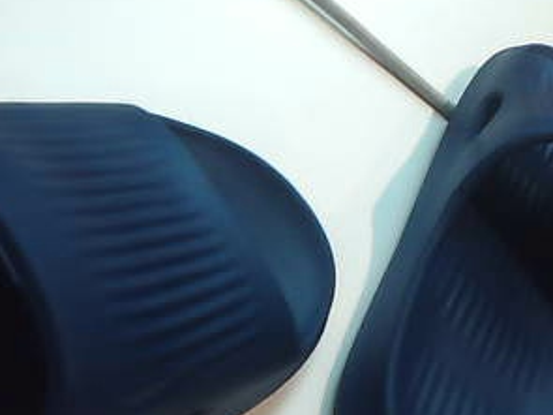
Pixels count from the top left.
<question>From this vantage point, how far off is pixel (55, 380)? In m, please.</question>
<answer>0.179 m</answer>
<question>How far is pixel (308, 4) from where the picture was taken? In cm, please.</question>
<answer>40.6 cm</answer>
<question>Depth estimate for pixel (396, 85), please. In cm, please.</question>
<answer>41.6 cm</answer>
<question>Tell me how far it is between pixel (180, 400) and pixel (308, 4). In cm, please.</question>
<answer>24.0 cm</answer>
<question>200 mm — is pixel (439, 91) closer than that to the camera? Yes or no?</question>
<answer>no</answer>
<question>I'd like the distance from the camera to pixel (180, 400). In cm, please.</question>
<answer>21.9 cm</answer>
